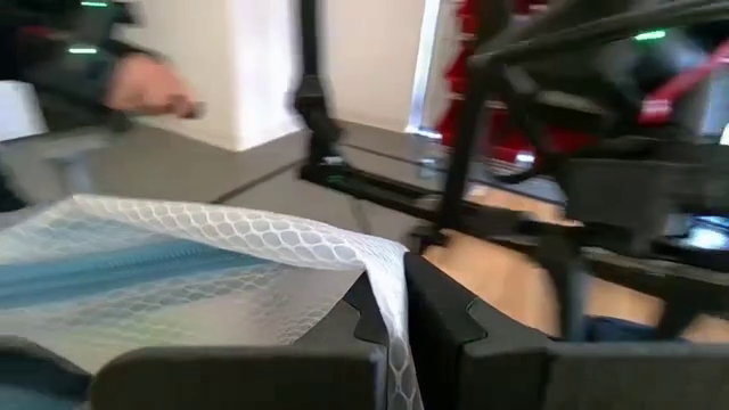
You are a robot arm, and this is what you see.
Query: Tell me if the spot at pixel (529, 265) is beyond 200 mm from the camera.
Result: Yes.
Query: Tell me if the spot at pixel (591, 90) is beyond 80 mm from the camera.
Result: Yes.
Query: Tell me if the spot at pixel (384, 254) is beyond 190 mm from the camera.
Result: No.
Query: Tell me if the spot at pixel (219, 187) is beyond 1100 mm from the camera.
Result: Yes.
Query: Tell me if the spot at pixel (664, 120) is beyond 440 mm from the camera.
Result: No.
